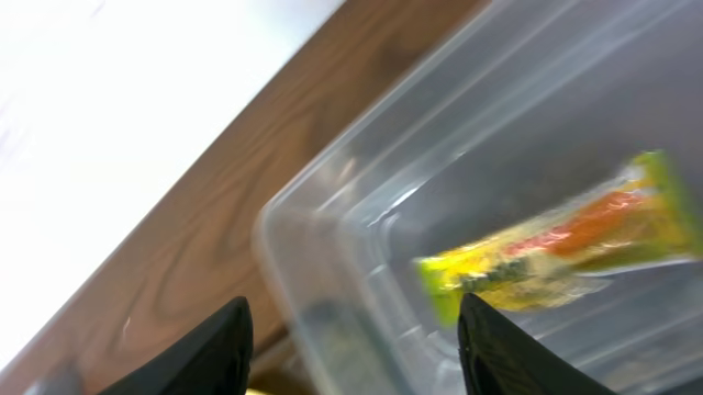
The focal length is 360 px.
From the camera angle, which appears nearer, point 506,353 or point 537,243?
point 506,353

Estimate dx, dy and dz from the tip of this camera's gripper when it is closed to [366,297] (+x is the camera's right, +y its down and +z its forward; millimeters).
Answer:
(13, 38, 159)

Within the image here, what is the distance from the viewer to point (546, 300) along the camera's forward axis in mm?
187

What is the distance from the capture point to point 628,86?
0.197m

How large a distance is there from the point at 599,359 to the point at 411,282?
108 mm

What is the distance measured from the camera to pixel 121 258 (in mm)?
411

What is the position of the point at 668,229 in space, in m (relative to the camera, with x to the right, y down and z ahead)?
(0.145, 0.015, 0.160)

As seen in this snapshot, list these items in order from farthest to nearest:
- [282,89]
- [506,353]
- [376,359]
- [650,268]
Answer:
1. [282,89]
2. [376,359]
3. [650,268]
4. [506,353]

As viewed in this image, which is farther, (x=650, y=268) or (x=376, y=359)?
(x=376, y=359)

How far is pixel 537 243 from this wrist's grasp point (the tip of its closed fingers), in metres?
0.134

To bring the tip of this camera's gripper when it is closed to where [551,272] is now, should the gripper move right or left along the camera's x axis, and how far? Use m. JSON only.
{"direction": "right", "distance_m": 0.105}

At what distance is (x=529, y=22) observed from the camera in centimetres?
22.7

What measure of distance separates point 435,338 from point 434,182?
0.101 metres

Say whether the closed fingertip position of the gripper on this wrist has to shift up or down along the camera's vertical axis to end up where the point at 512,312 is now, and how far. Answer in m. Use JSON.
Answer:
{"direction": "down", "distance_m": 0.032}

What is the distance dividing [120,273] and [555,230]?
43.9cm

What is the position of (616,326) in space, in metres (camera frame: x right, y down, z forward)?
(0.139, 0.068, 0.182)

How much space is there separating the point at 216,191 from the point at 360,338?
0.199 m

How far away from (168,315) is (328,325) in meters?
0.192

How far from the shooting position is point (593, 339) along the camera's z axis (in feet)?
0.610

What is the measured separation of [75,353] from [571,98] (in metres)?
0.574

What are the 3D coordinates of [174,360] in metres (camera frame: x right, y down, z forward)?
(-0.031, 0.029, 0.062)

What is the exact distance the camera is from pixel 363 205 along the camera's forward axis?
0.265 m

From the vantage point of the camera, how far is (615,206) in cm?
16.8

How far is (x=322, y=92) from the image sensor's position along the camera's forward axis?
0.998 ft

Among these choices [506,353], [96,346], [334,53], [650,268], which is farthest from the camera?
[96,346]

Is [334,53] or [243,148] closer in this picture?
[334,53]

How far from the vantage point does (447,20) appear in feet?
0.845
